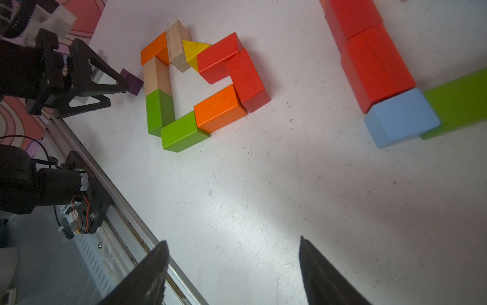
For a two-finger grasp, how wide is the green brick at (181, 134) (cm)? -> 3.8 centimeters
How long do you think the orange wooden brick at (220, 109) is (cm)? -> 6.1 centimeters
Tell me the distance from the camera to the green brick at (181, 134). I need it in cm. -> 22.9 centimeters
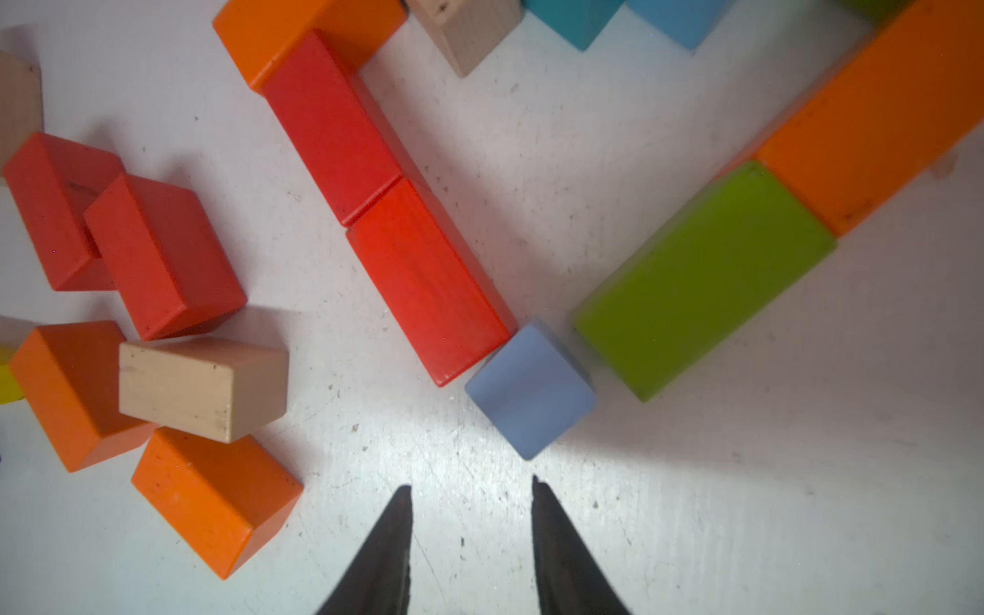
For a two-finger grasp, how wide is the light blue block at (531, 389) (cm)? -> 3.2 centimeters
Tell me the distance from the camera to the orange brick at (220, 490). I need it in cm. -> 14.0 centimeters
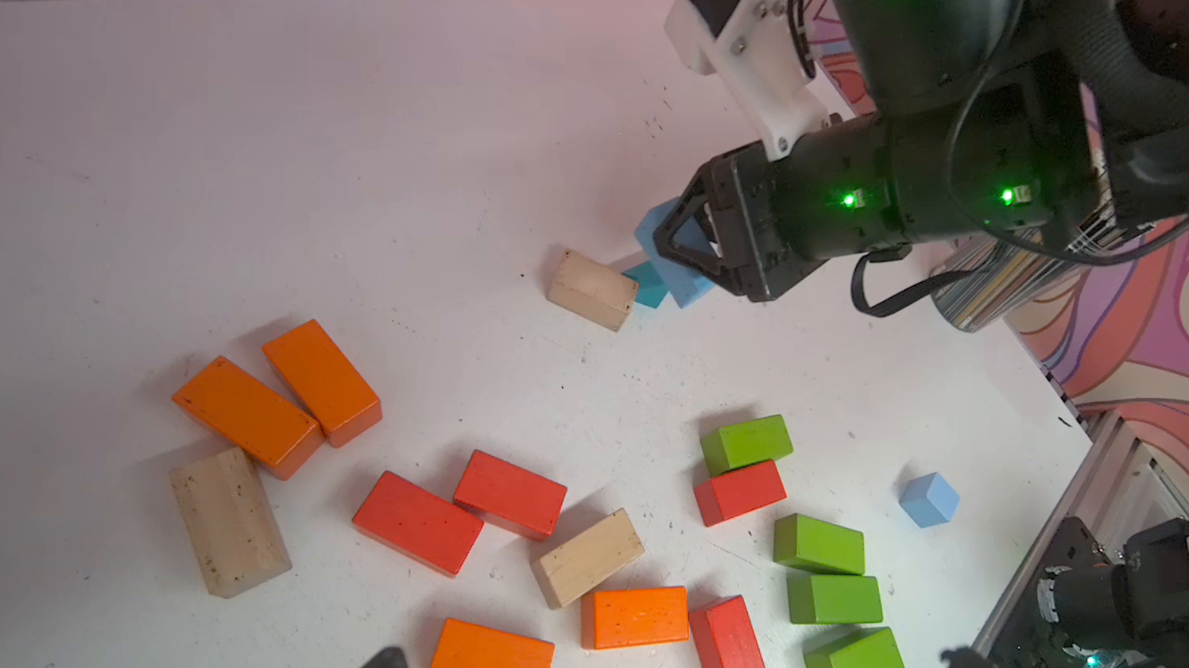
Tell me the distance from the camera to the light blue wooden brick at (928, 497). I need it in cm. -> 44.1 centimeters
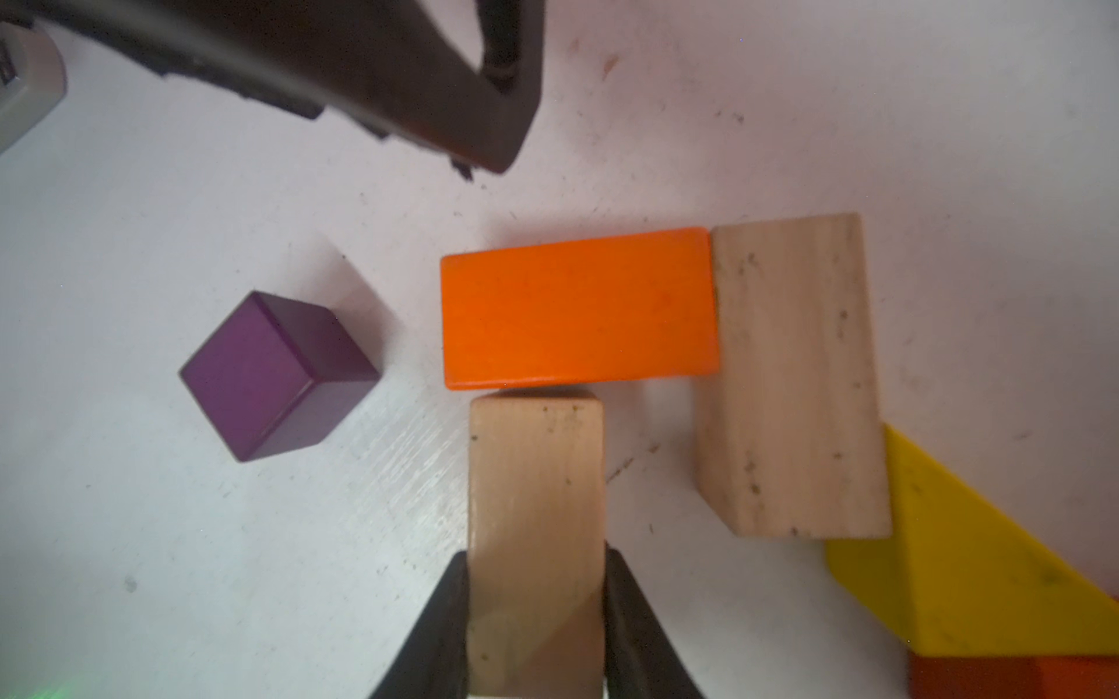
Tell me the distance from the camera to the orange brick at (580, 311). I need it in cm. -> 8.6 centimeters
